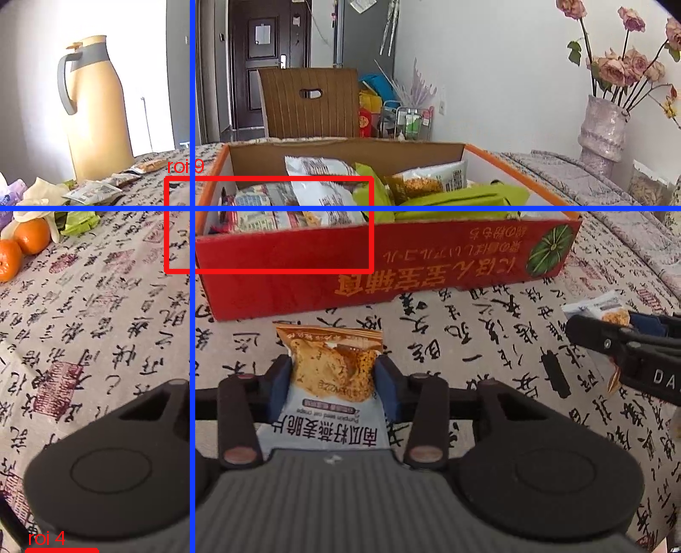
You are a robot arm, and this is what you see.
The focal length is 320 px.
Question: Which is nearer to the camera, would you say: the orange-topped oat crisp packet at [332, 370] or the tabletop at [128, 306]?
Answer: the orange-topped oat crisp packet

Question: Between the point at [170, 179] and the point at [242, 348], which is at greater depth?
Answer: the point at [170, 179]

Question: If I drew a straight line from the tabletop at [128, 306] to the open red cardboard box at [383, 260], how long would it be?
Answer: 20 cm

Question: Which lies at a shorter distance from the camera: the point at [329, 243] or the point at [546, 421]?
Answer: the point at [546, 421]

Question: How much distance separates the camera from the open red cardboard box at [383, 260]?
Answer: 20 cm

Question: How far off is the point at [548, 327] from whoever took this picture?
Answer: 21 cm

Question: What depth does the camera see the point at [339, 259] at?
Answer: 19 cm

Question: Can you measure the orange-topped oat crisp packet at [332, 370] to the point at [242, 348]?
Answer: 8 cm

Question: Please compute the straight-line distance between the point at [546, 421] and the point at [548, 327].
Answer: 19 cm

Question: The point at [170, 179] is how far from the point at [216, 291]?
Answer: 36 cm

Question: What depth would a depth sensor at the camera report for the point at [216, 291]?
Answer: 19 cm

